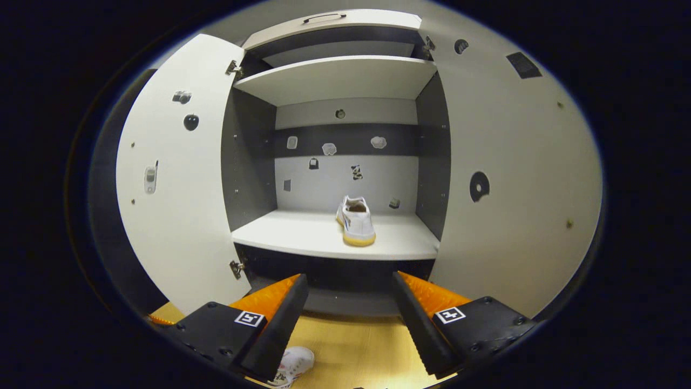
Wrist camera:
Of the spot at pixel (368,294) and the spot at pixel (397,123), the more distant from the viewpoint is the spot at pixel (397,123).
Of the shoe cabinet at (334,237) and the spot at pixel (376,147), the more distant from the viewpoint is the spot at pixel (376,147).
Of the spot at pixel (327,232) and the spot at pixel (446,184), the more distant from the viewpoint is the spot at pixel (327,232).
Measured point to point, the spot at pixel (295,84) and the shoe cabinet at (334,237) are 47.6 cm apart.
In camera coordinates, the spot at pixel (228,149) has a depth of 33.9 cm.
